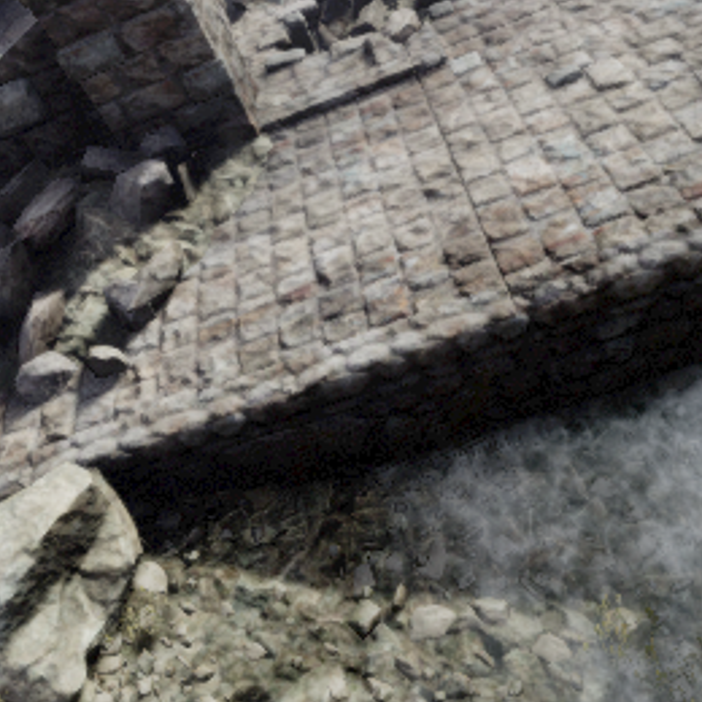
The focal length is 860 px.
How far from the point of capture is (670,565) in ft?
18.5

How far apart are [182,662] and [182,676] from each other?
70mm

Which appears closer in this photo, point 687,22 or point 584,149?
point 584,149

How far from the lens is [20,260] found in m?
7.32

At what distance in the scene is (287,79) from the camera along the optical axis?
361 inches

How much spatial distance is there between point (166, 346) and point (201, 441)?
1.07 metres

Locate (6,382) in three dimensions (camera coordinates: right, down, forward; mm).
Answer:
(-2845, 206, 7187)

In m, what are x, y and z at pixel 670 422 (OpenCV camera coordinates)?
(2.25, 0.45, 6.33)

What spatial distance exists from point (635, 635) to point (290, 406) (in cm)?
247

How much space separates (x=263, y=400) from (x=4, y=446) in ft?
7.31

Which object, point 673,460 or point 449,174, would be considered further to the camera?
point 449,174

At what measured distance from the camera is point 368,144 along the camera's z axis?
7.73 meters

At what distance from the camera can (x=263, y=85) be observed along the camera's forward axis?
30.5 feet

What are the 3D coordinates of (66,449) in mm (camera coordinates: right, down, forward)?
(-2020, 646, 6252)

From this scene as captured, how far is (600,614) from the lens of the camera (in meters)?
5.53

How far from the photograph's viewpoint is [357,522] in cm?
619

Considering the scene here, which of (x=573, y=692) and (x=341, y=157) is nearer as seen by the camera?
(x=573, y=692)

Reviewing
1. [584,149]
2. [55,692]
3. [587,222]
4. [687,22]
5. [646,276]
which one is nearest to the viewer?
[55,692]

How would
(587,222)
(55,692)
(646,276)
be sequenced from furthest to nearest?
(587,222) → (646,276) → (55,692)

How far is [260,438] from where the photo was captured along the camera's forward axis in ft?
20.0

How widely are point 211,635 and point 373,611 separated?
100cm

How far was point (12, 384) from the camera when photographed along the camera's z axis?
7.18m

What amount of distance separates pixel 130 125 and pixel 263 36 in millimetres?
2901
